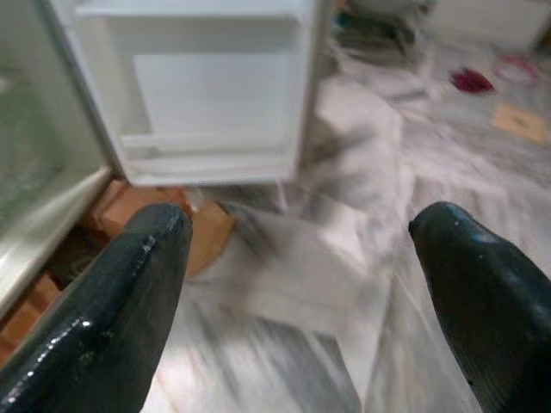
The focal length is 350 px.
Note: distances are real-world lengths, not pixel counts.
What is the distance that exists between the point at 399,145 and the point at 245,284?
799 mm

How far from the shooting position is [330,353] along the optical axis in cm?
81.9

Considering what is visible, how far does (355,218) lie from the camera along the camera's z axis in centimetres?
107.0

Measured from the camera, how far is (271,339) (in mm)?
829

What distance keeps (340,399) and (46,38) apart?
0.870 m

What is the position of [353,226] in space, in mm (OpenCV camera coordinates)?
(232, 71, 1050)

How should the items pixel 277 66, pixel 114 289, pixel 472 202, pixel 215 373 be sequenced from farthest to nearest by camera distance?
pixel 472 202 → pixel 215 373 → pixel 277 66 → pixel 114 289

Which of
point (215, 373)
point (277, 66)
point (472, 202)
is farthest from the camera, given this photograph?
point (472, 202)

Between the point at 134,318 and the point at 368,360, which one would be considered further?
the point at 368,360

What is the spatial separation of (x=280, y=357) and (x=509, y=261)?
32.10 inches

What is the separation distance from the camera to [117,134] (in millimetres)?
624

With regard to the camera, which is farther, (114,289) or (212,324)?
(212,324)

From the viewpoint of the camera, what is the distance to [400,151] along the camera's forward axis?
1288 mm

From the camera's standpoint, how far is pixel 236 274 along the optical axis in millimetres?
924

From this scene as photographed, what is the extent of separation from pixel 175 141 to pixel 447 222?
25.50 inches

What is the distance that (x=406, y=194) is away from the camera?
45.39 inches

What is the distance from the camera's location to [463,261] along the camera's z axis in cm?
7.7

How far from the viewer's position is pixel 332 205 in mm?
1096

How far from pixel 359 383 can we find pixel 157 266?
0.841 metres

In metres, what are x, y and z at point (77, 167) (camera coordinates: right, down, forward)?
(-0.465, -0.084, 0.816)

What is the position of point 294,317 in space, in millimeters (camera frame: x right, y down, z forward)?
(44, 284, 864)

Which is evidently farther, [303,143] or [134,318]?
[303,143]

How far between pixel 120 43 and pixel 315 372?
2.492 feet
